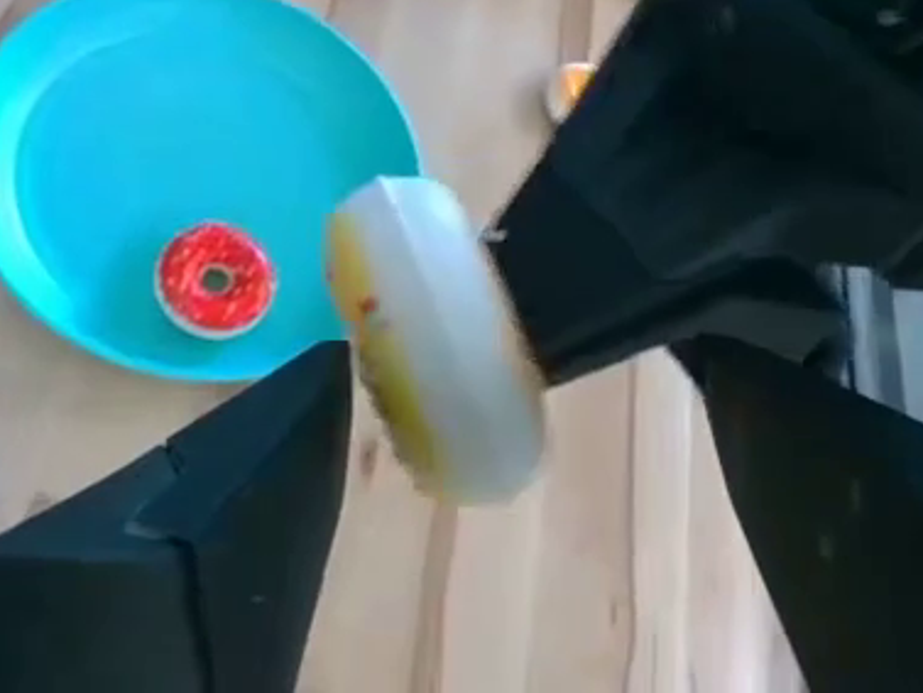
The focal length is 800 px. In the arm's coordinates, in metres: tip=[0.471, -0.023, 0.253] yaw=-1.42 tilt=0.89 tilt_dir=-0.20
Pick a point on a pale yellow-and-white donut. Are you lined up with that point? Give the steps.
Pale yellow-and-white donut: at (432, 336)
Where the gripper would land, going straight down: (550, 383)
Gap right in the image ≈ -0.021 m
Gap up in the image ≈ 0.000 m
Image right, in the arm's axes = (cos(yaw), sin(yaw)) = (cos(-1.42), sin(-1.42)) = (0.150, -0.989)
Image up, in the arm's axes = (-sin(yaw), cos(yaw)) = (0.989, 0.150)
Move = gap right × image right + gap up × image up = -0.021 × (0.150, -0.989) + 0.000 × (0.989, 0.150) = (-0.003, 0.021) m
Target = tip + move = (0.471, -0.023) + (-0.003, 0.021) = (0.468, -0.002) m
Distance to move = √((-0.003)² + 0.021²) = 0.021 m
Lined up (within 0.02 m)? 0.021 ≥ 0.02, so no
